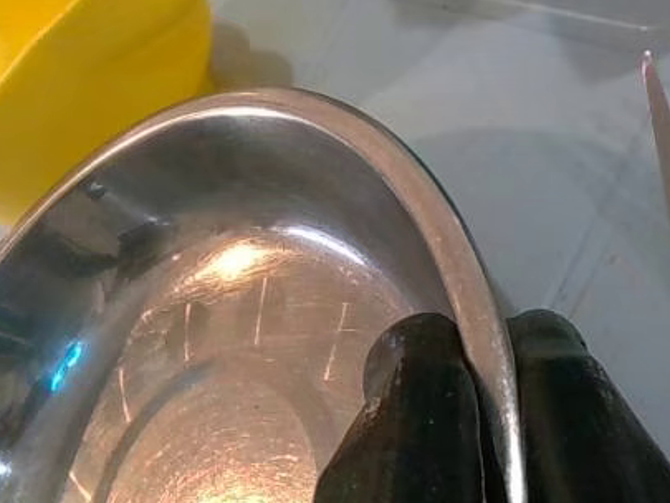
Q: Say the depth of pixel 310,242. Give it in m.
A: 0.149 metres
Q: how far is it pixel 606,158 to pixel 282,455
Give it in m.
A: 0.089 metres
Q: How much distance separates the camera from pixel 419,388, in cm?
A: 7.4 centimetres
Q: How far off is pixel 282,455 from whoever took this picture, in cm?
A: 13.1 centimetres
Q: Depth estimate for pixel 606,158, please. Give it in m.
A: 0.133 metres
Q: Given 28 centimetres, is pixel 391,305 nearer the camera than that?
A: yes
